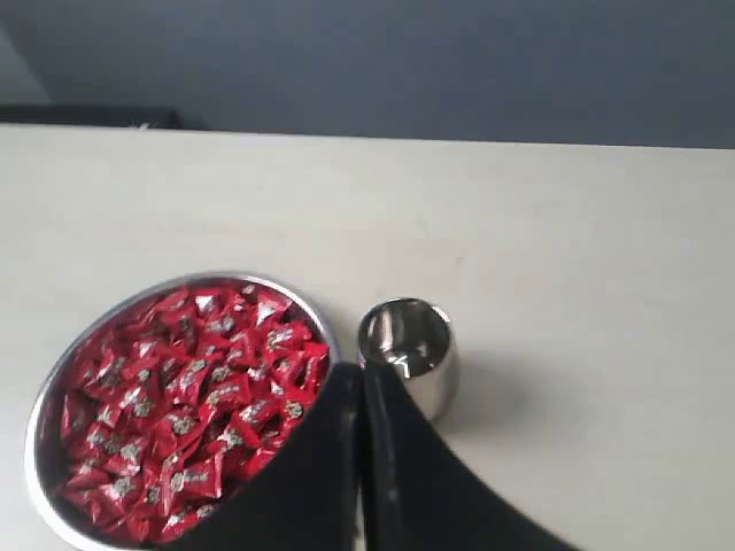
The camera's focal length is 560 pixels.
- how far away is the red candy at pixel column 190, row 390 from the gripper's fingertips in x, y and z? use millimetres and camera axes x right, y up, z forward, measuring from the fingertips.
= (-132, -73, 310)
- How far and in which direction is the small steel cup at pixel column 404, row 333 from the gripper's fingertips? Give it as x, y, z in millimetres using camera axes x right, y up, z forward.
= (29, -28, 296)
